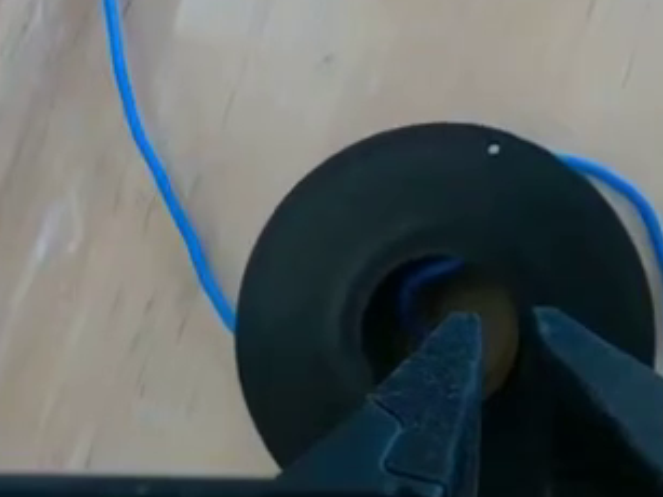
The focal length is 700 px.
Of the two, the round black disc @ (368, 240) and the spot at (618, 139), the farther is the spot at (618, 139).
Of the two, the spot at (206, 46) and the spot at (372, 459), the farther is the spot at (206, 46).
Of the two, the spot at (126, 5) and the spot at (532, 87), the farther is the spot at (126, 5).
Of the two, the spot at (463, 204) and the spot at (50, 435), the farther is the spot at (50, 435).
Straight-line distance, the spot at (206, 46) to the round black disc @ (368, 240): seven centimetres.
